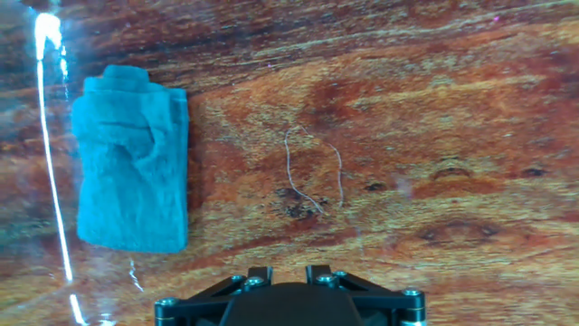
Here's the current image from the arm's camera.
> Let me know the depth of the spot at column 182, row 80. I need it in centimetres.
47
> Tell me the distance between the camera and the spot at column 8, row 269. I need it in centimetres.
52
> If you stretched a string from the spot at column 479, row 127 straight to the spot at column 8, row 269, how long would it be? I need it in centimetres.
58
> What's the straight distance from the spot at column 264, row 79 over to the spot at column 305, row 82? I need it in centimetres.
5
